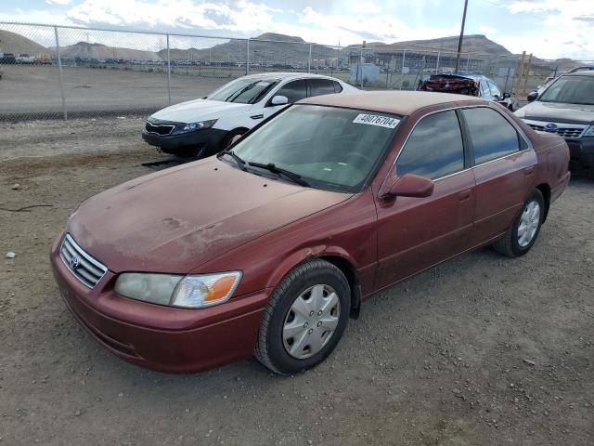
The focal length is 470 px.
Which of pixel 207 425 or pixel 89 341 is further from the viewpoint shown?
pixel 89 341

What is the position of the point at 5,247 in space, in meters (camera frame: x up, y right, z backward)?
(-0.23, -2.72, -4.36)

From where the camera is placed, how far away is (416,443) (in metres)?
2.39

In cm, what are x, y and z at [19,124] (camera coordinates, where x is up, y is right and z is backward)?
(230, -650, -1098)

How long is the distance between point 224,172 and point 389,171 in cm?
122

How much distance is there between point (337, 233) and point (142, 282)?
114cm

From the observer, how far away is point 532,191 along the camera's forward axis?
4418 mm

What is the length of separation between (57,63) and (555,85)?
40.7ft

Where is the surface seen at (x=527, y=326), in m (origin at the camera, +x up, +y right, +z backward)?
(-0.77, 1.72, -3.49)

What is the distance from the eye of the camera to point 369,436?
243 centimetres

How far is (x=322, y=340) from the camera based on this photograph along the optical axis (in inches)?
114

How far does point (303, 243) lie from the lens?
264 cm

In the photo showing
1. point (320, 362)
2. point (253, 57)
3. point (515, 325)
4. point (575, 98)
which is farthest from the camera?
point (253, 57)

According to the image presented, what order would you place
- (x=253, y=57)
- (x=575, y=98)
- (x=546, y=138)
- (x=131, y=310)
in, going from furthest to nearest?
(x=253, y=57)
(x=575, y=98)
(x=546, y=138)
(x=131, y=310)

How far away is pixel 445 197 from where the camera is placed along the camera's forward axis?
11.3ft

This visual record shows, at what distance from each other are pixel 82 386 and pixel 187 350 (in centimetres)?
85

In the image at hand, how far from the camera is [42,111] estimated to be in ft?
42.2

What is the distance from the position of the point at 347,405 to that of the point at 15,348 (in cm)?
212

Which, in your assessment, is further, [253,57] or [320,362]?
[253,57]

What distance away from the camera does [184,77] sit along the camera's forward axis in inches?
1070

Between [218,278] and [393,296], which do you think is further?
[393,296]

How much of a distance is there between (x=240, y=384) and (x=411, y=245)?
1.48 metres

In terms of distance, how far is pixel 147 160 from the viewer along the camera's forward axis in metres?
8.18
